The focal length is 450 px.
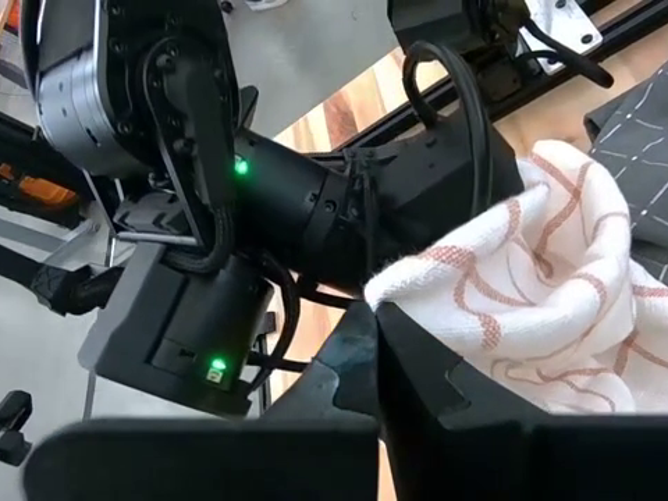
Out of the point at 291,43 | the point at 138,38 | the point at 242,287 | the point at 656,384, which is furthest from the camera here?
the point at 291,43

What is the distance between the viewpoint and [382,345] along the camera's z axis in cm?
8.4

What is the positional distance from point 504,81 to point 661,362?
276 mm

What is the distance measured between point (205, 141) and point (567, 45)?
0.385 m

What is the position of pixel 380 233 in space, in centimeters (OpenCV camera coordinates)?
(2.1, -0.8, 20.6)

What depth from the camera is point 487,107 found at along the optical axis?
1.453 feet

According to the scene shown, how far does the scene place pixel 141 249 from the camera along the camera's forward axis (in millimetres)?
190

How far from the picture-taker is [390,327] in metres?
0.088

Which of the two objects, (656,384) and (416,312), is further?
(656,384)

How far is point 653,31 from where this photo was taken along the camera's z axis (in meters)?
0.382

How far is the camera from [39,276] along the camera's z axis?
24.91 inches

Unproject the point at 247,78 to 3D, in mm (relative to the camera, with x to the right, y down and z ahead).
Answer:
(-404, -797, 2085)

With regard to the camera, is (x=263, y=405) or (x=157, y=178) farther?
(x=263, y=405)

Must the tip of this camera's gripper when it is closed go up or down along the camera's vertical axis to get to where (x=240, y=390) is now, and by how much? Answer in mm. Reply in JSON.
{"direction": "down", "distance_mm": 43}

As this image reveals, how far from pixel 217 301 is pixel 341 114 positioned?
445 mm

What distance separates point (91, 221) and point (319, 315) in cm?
247.7

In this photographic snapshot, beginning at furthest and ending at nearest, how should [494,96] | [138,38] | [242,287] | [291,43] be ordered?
[291,43] → [494,96] → [242,287] → [138,38]

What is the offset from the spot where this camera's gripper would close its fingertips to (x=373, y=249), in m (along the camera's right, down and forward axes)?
(0.009, -0.019, 0.094)

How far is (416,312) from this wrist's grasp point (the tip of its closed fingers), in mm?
14

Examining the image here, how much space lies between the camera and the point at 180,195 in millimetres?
169

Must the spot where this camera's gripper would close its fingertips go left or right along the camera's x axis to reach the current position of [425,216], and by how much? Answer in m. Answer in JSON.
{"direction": "right", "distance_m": 0.031}

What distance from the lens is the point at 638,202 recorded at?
0.941 ft

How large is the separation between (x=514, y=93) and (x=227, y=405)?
0.388m

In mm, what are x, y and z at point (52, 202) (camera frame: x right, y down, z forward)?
(-1585, -270, 2501)

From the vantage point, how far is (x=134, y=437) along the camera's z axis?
0.034 m

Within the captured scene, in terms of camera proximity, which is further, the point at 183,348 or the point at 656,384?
the point at 656,384

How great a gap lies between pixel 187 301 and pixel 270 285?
0.043 meters
